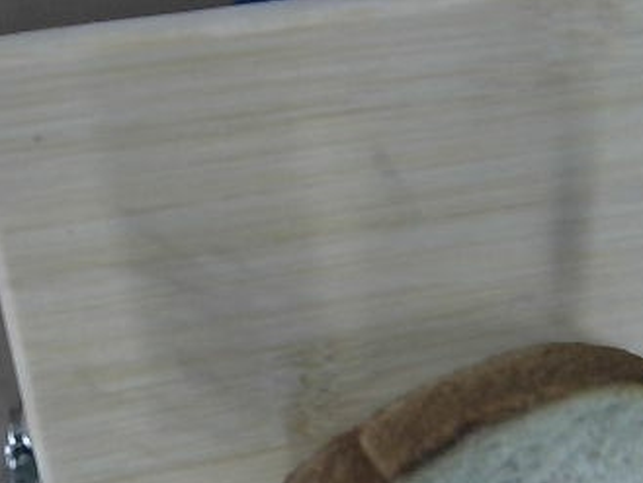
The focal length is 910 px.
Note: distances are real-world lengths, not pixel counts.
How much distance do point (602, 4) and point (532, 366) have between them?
59mm

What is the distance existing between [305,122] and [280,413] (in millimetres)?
50

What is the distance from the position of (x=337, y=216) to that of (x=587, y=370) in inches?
2.00

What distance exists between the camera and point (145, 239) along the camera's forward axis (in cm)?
14.0

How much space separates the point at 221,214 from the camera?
142 millimetres

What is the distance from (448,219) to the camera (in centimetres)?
15.3

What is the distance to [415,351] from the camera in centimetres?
15.9

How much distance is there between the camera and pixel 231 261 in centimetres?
14.5

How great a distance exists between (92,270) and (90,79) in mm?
29

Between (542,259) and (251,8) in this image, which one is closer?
(251,8)

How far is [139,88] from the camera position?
5.27 inches

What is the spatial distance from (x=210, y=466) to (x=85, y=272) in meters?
0.042

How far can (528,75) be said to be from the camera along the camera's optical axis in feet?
0.492

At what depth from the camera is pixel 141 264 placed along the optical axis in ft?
0.463

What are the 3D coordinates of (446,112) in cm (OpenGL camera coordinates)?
(1.9, 2.0, -14.8)

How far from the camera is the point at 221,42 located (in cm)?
13.6

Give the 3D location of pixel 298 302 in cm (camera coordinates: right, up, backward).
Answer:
(-0.4, -1.0, -15.0)

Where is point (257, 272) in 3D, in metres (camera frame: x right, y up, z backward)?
(-0.010, -0.005, -0.147)

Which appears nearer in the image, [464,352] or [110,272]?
[110,272]

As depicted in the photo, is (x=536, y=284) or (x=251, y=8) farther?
(x=536, y=284)

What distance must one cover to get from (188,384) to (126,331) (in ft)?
0.047
